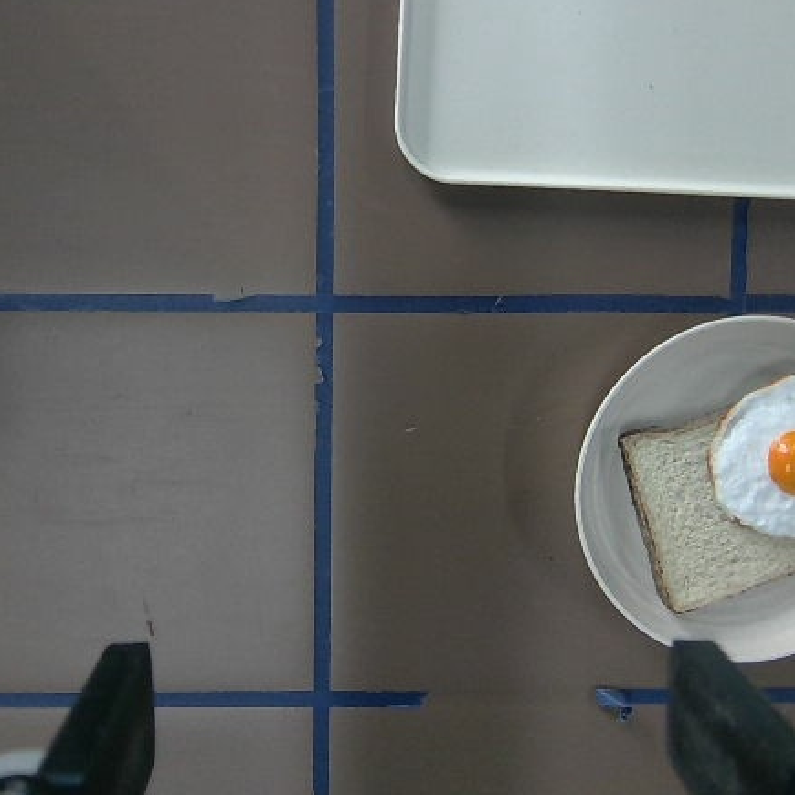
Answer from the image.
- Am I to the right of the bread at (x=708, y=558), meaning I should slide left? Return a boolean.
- False
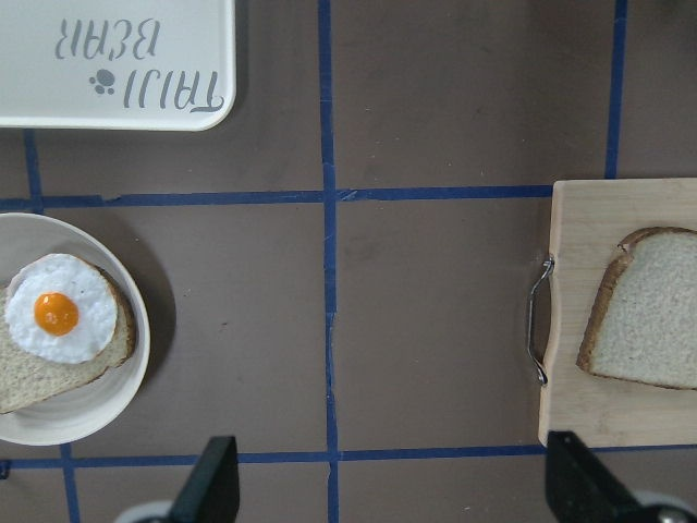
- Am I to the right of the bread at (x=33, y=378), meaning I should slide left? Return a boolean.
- True
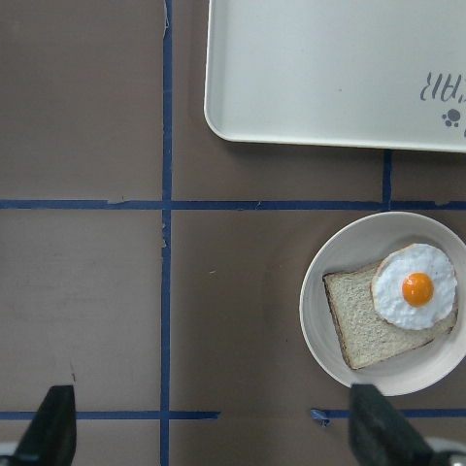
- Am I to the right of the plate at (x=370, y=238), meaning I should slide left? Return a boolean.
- False
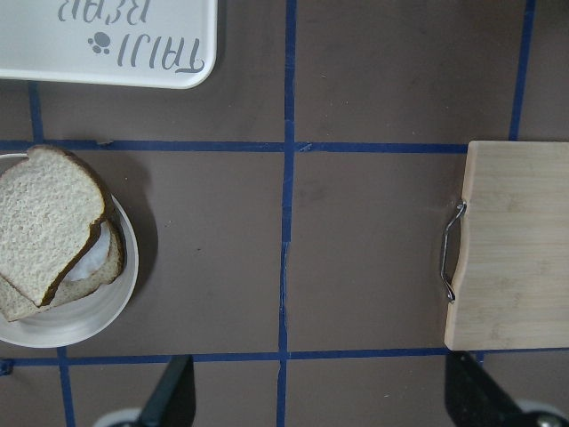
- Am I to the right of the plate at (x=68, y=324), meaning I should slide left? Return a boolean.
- True
